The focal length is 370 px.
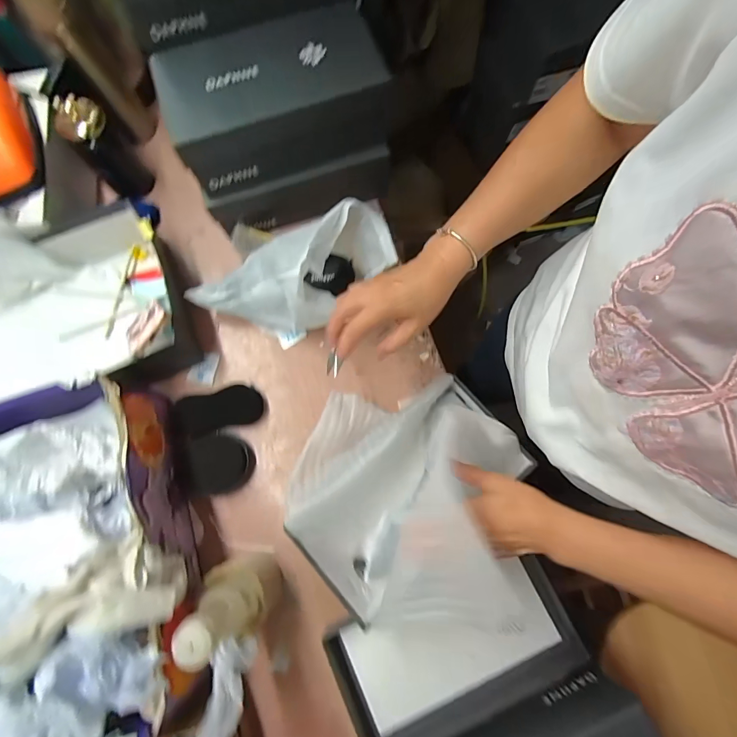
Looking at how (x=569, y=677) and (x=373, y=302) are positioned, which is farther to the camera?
(x=569, y=677)

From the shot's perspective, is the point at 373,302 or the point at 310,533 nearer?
the point at 373,302

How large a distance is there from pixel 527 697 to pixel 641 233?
559 mm

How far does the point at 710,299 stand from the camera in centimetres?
19.2

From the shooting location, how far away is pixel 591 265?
276 mm

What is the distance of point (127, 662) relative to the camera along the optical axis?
1.196ft

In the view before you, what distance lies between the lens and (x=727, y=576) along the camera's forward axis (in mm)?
287

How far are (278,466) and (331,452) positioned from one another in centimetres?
10.6

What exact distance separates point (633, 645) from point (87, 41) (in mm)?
1252

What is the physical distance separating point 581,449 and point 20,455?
0.62 metres

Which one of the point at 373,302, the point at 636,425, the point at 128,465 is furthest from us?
the point at 128,465

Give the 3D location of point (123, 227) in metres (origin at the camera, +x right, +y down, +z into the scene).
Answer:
(-0.399, -0.229, 0.608)

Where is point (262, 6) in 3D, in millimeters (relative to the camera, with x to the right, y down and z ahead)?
(-143, -484, 509)

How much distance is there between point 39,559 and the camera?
0.39 metres

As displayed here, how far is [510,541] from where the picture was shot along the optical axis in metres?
0.36

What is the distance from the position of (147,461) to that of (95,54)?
0.64 m

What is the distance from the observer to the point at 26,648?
1.106 ft

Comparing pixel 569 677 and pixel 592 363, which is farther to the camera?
pixel 569 677

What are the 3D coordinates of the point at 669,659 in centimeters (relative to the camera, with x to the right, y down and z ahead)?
(44.7, 43.3, 52.9)

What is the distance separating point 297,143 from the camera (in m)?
0.54

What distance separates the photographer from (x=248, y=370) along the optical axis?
594mm

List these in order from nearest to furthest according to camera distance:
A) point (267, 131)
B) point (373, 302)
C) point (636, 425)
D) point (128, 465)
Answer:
point (636, 425) → point (373, 302) → point (128, 465) → point (267, 131)

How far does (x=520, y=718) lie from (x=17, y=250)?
0.94 m
